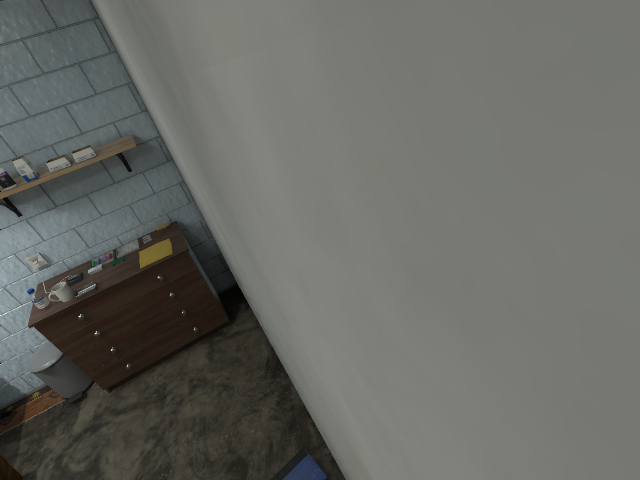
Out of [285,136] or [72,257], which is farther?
[72,257]

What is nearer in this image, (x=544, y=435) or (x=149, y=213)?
(x=544, y=435)

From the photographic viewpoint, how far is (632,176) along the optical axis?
3.7 centimetres

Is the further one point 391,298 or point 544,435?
point 391,298

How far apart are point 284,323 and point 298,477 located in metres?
1.65

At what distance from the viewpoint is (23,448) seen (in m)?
2.30

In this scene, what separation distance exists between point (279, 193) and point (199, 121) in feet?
0.60

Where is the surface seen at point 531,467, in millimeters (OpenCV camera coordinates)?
(49, 53, 84)

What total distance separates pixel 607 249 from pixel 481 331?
1.47 inches

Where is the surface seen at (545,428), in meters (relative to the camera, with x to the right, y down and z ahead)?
(0.045, 0.038, 0.071)

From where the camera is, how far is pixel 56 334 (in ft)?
6.94

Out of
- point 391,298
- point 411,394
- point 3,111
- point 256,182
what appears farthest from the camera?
point 3,111

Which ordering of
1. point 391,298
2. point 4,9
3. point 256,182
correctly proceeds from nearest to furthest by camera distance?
point 391,298
point 256,182
point 4,9

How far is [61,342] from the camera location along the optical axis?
215.1 centimetres

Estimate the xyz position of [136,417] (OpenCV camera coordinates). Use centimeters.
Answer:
(-117.3, 113.4, 229.1)

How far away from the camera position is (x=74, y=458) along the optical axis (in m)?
2.17

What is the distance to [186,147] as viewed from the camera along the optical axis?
24.96 inches

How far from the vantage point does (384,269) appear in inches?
4.16

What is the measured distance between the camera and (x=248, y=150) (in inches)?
7.64

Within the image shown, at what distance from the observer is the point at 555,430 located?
69 millimetres

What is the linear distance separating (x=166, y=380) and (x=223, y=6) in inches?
108.78

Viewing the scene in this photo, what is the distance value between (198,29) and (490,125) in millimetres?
164
